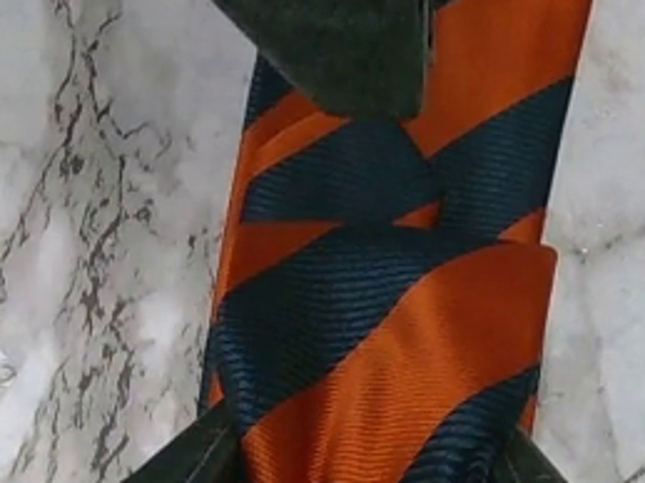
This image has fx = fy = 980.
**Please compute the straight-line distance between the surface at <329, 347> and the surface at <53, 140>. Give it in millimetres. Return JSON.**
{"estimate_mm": 84}

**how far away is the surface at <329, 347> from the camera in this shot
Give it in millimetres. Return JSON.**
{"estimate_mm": 135}

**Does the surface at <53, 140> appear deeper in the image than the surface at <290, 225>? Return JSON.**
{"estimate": true}

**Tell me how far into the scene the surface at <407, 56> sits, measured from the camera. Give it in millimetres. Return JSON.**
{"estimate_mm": 110}

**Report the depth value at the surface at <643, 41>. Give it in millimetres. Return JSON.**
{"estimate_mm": 184}

